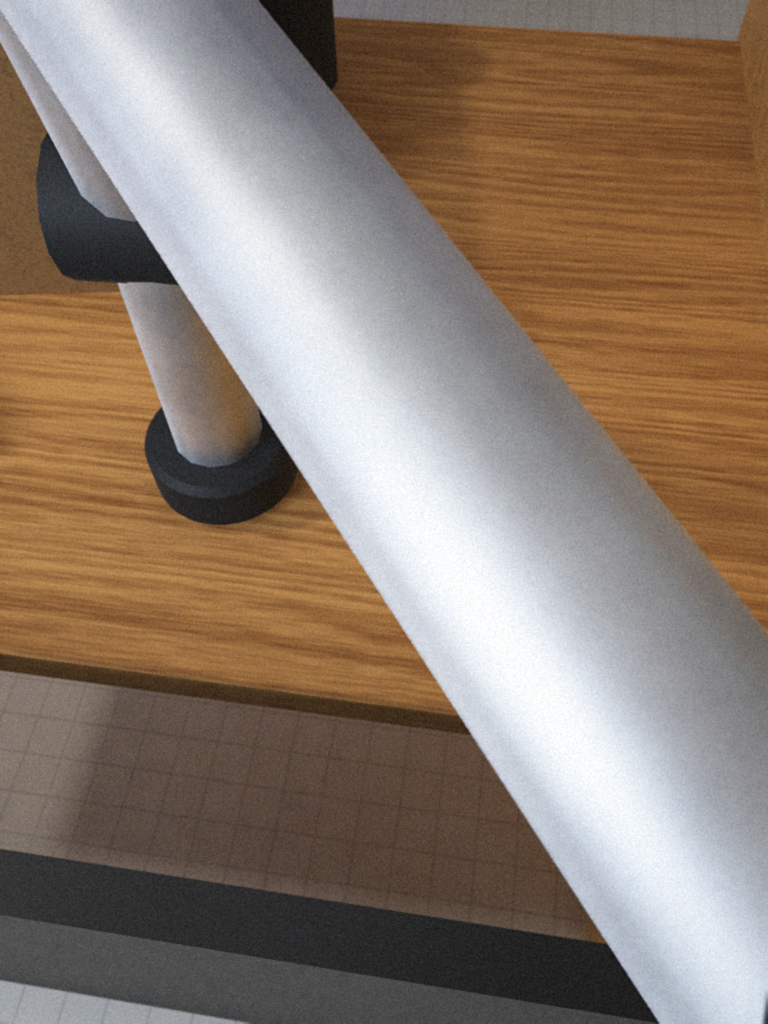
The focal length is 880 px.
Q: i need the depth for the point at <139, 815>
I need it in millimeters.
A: Around 1062 mm
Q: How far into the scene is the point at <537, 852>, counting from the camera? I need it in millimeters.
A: Around 1031 mm
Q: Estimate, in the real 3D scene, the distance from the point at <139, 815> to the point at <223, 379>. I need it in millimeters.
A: Around 802 mm
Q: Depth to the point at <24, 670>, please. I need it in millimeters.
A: Around 472 mm
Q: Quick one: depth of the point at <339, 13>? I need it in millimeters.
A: Around 2039 mm
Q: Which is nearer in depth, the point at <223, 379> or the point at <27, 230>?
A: The point at <223, 379>
